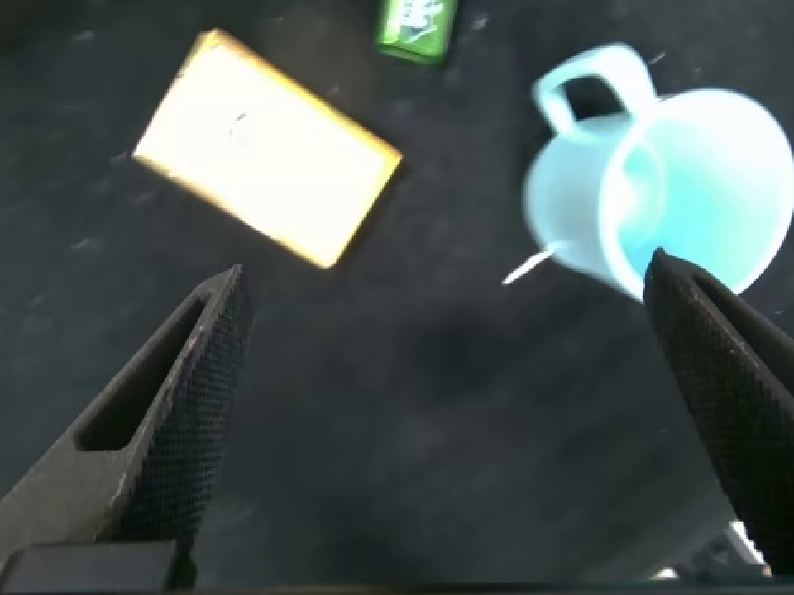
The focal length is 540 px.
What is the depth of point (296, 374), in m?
0.273
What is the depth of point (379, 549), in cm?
29.8
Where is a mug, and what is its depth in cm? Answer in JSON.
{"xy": [667, 174], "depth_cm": 25.4}
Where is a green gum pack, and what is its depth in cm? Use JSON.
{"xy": [406, 38], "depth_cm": 23.4}
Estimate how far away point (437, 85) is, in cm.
25.6
